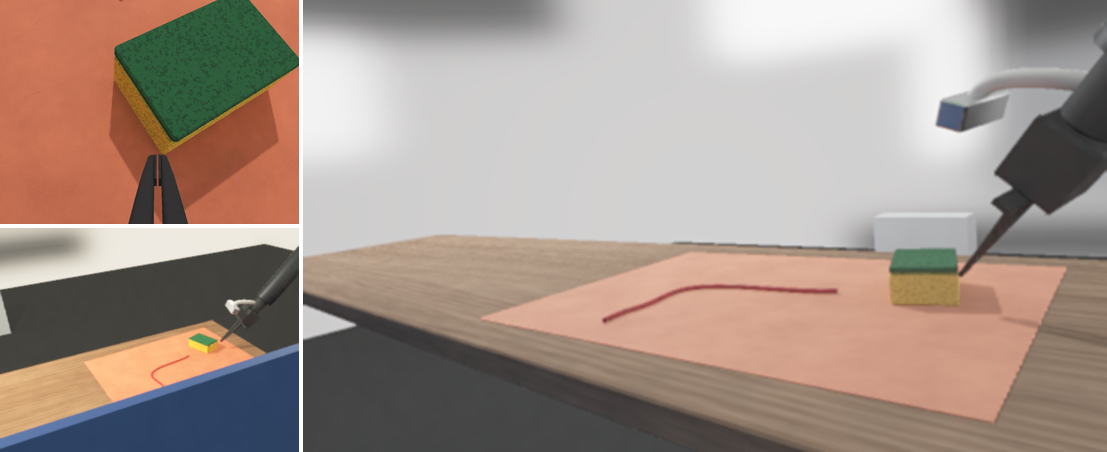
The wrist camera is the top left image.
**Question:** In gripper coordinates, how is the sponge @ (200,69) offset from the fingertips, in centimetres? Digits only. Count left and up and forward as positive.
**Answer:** [-2.4, 3.8, 3.2]

